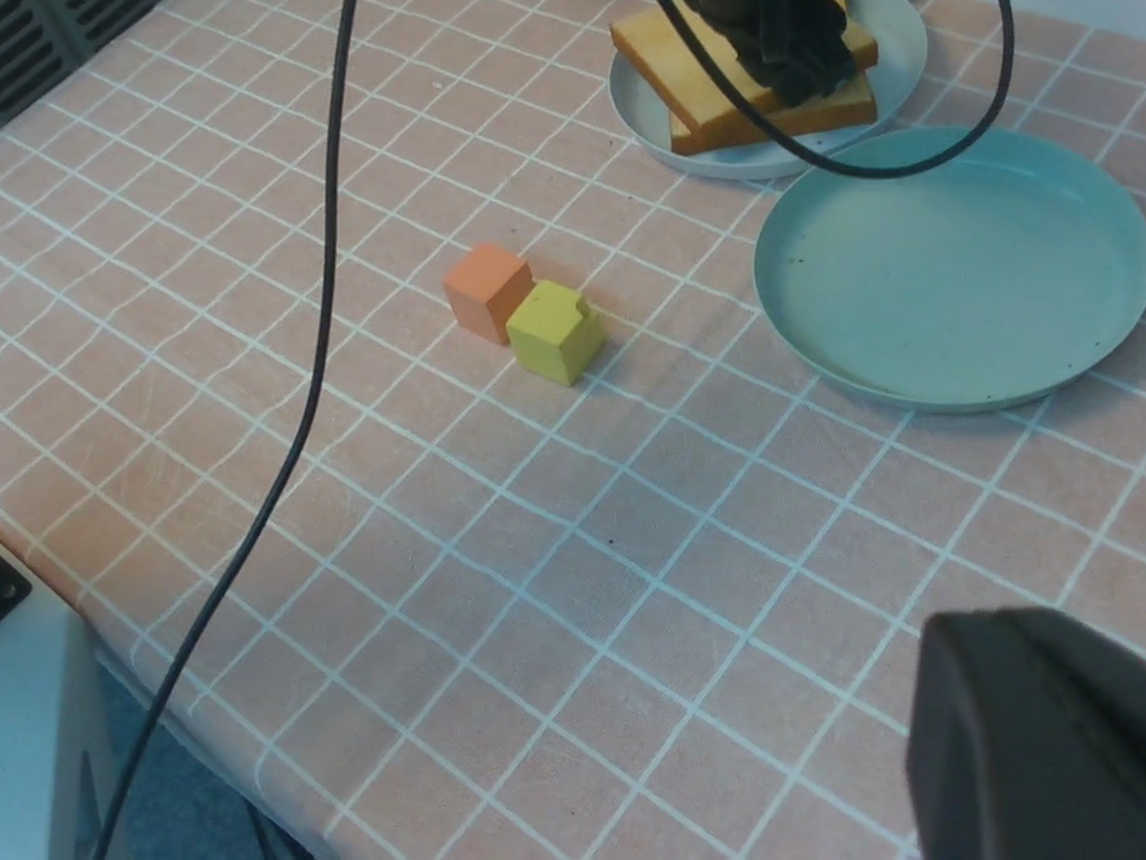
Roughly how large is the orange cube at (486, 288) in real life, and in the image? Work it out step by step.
True span ~ 4.8 cm
Opposite edges: (467, 329), (505, 249)
Span in pixels = sqrt((505 - 467)**2 + (329 - 249)**2) = 89 px
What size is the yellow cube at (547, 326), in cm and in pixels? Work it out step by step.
True span ~ 4.7 cm
Opposite edges: (519, 306), (591, 359)
Span in pixels = sqrt((591 - 519)**2 + (359 - 306)**2) = 89 px
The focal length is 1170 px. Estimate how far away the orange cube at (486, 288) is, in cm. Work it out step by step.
Depth = focal length * true span / span in pixels = 1170 * 4.8 / 89 = 63.1 cm
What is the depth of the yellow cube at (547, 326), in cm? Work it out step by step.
Depth = focal length * true span / span in pixels = 1170 * 4.7 / 89 = 61.8 cm
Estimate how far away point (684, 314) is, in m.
0.627
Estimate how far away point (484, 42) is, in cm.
82.5
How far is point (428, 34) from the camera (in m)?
0.845
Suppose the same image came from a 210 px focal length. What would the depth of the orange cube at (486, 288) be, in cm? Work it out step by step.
Depth = focal length * true span / span in pixels = 210 * 4.8 / 89 = 11.3 cm
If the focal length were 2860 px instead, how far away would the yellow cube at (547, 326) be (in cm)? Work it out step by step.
Depth = focal length * true span / span in pixels = 2860 * 4.7 / 89 = 151.0 cm
